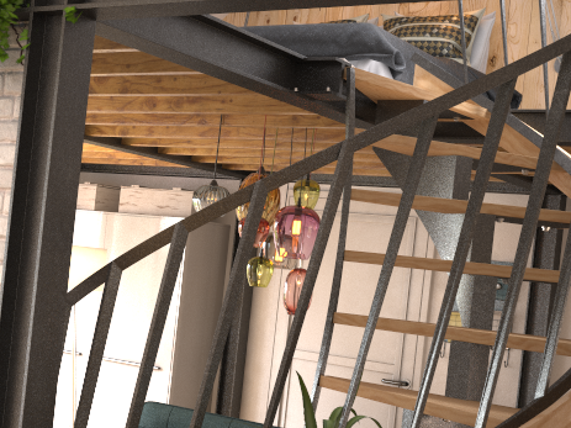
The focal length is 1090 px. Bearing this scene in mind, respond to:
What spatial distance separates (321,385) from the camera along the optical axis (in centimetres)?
393

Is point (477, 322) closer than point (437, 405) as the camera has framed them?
No

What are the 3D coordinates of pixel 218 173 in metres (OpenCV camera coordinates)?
(-0.48, -0.29, 7.93)

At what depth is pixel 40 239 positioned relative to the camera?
2.96 meters

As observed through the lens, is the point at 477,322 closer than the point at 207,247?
Yes

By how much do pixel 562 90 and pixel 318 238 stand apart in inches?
33.1

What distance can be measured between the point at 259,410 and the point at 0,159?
5214mm

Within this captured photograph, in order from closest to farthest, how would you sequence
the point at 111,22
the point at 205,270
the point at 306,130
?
1. the point at 111,22
2. the point at 306,130
3. the point at 205,270

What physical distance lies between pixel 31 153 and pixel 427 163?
1876 millimetres

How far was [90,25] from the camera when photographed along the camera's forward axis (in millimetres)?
3087

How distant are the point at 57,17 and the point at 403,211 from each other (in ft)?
3.66

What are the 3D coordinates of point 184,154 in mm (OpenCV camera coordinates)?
(-658, -385, 7100)

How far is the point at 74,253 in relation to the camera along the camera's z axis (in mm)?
6828

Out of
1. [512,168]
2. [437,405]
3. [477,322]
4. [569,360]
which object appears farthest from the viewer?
[569,360]

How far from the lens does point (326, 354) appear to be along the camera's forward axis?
3955 millimetres

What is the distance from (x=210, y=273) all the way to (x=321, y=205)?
978mm

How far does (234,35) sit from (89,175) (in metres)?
5.51

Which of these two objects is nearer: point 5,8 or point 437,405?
point 5,8

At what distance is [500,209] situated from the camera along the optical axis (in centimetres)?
413

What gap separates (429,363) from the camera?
3.05 m

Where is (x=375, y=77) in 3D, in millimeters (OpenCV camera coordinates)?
(337, -519, 4260)

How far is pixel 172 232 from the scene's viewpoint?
3081 millimetres

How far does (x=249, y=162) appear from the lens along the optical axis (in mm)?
7293
